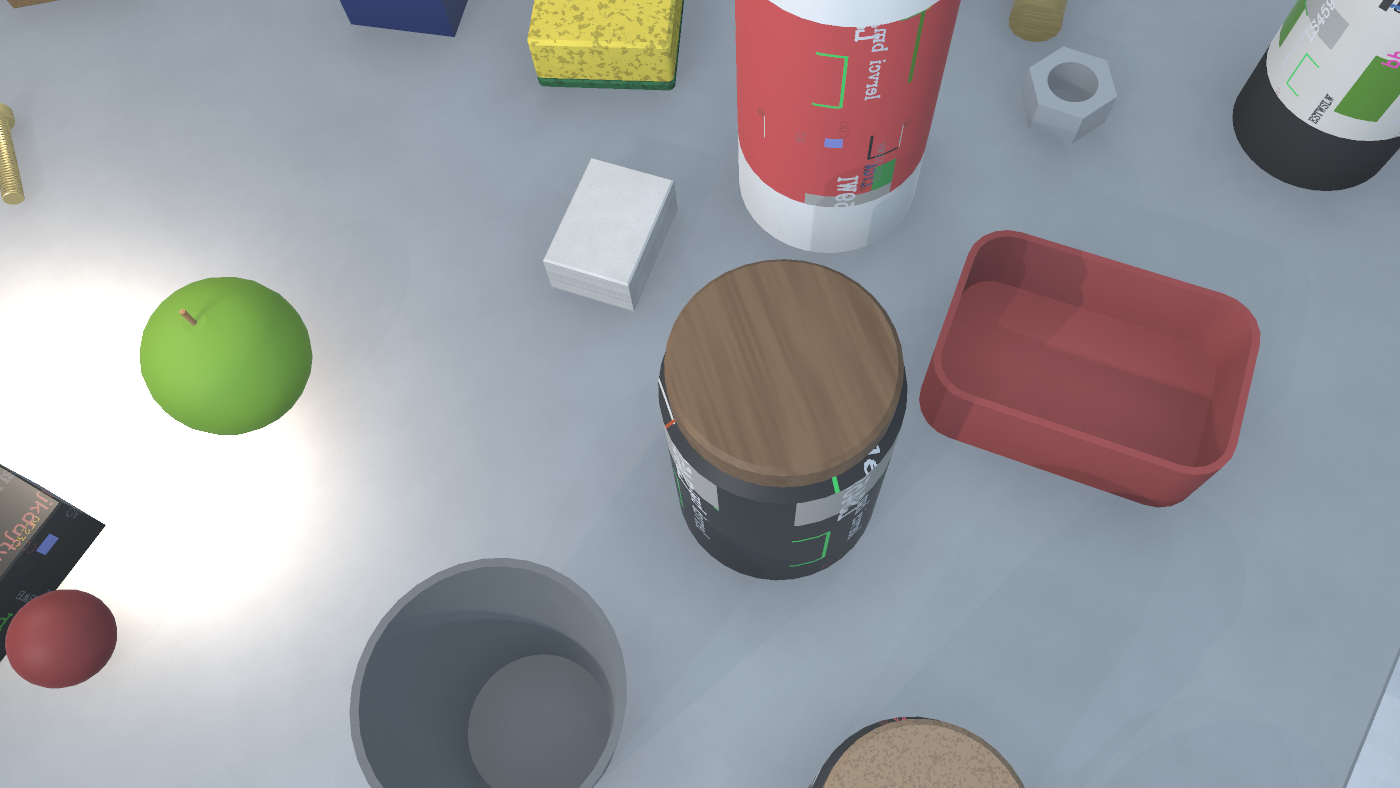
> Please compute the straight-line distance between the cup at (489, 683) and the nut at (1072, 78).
40.4 cm
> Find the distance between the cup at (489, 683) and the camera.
45.0 cm
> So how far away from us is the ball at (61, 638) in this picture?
43.2 cm
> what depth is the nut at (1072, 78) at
55.1 cm
